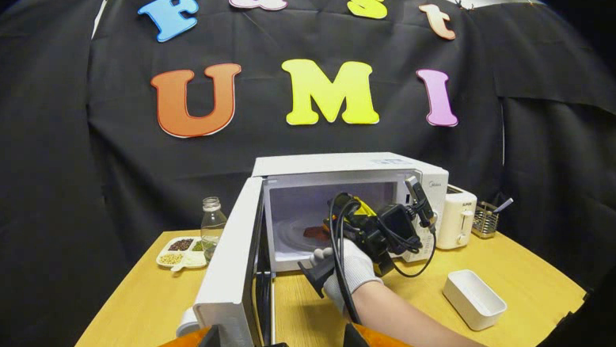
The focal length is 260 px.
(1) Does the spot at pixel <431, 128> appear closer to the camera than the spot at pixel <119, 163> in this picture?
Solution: No.
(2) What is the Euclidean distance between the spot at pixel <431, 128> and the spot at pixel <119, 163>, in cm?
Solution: I get 118.2 centimetres.
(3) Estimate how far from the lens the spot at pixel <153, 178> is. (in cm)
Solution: Its depth is about 73.5 centimetres.
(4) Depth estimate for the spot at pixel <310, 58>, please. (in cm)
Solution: It's 85.8 centimetres away.
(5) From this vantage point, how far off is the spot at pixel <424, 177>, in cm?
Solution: Somewhere near 46.8 centimetres.
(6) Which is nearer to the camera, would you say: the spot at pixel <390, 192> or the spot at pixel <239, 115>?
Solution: Closer: the spot at pixel <390, 192>
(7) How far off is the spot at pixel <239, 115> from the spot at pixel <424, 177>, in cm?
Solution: Best guess: 61.4 centimetres.
